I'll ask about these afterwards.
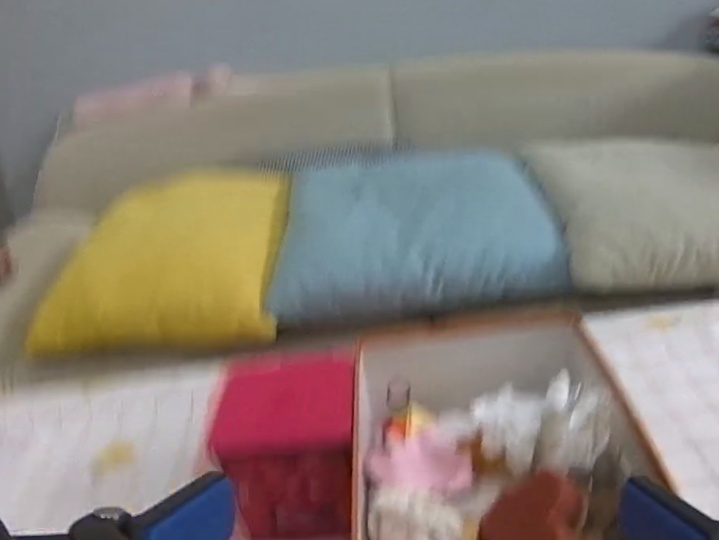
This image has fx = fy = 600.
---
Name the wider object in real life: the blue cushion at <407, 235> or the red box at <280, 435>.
The blue cushion.
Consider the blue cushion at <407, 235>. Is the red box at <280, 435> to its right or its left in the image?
Left.
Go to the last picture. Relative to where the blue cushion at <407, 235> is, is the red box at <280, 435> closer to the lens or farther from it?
Closer.
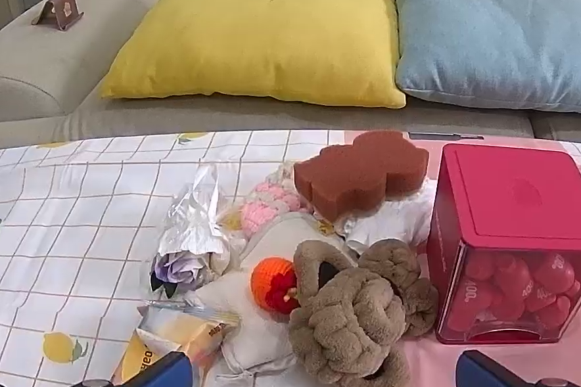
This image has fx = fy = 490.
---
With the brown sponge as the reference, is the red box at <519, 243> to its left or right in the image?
Right.
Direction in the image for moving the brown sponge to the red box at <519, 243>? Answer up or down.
Down.
